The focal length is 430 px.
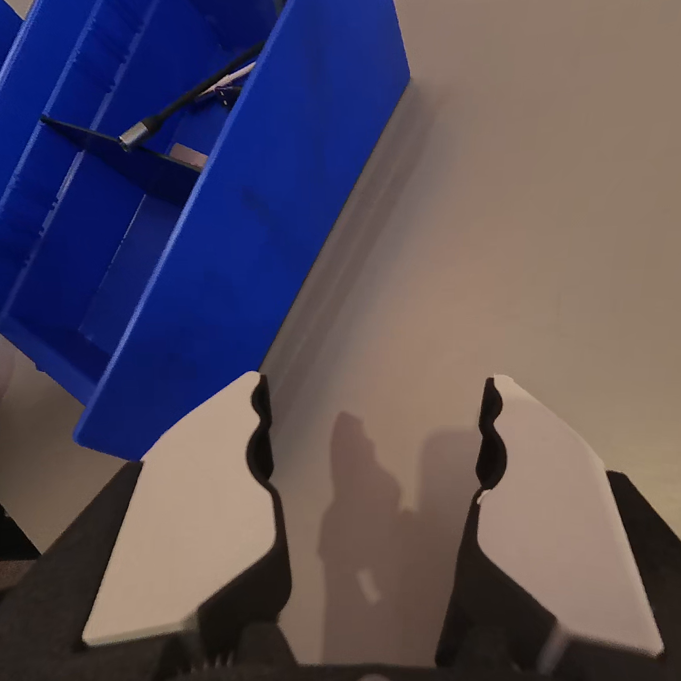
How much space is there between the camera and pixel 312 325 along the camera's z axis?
280mm

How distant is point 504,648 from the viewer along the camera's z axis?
1.97 inches

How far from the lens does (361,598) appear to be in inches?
8.32

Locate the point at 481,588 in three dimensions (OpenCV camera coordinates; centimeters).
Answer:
(2.3, 4.1, 6.3)

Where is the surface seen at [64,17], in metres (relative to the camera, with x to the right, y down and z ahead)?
(-0.172, -0.200, 0.329)

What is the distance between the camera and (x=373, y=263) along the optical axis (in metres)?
0.272

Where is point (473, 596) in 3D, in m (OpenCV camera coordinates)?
(0.023, 0.044, 0.066)

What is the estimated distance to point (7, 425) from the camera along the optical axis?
0.399 m

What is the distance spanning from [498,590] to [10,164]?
390mm

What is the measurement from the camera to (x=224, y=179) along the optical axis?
0.210m

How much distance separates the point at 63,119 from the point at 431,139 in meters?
0.253

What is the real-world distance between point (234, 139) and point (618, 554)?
207mm

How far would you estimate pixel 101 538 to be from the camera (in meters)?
0.072

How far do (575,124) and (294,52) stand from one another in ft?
0.483

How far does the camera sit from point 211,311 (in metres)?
0.232

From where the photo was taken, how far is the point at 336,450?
0.805 feet

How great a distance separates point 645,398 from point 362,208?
0.638 ft
